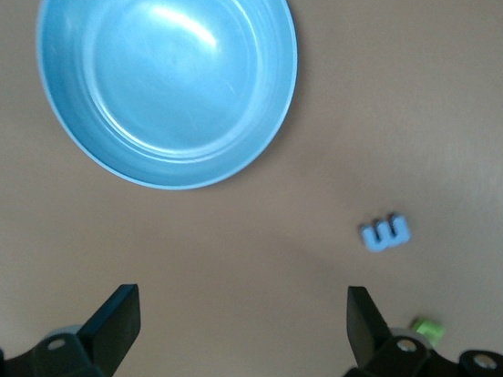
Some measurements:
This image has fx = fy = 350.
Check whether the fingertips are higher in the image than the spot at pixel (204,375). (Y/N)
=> Y
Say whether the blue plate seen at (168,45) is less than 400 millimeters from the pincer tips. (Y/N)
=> Y
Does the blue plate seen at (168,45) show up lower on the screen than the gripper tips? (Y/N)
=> N
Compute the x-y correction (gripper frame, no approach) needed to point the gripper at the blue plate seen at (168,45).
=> left: 67 millimeters, up: 152 millimeters
